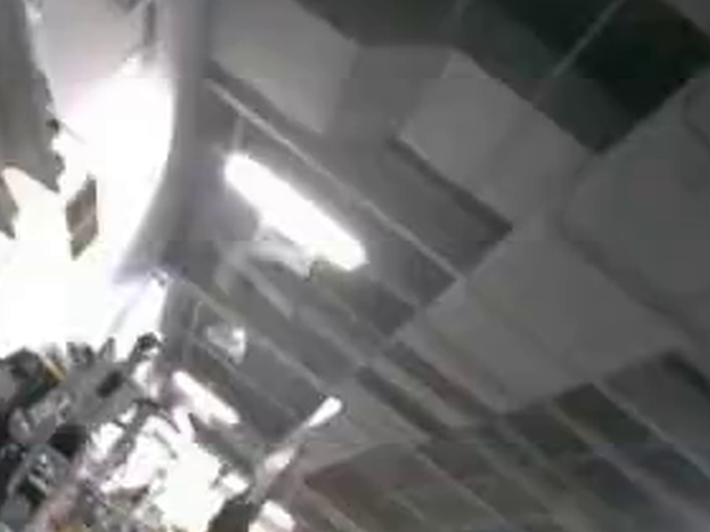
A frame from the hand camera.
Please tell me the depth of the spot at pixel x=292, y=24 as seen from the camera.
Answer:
around 4.74 meters
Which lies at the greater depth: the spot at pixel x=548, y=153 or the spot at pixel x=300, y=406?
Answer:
the spot at pixel x=300, y=406
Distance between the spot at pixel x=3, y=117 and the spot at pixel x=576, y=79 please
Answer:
around 2.75 meters
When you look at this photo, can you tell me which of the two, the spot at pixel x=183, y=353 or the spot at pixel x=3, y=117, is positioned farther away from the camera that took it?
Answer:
the spot at pixel x=183, y=353
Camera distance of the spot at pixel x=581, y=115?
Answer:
around 4.31 meters
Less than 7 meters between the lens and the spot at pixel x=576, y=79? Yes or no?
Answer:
yes
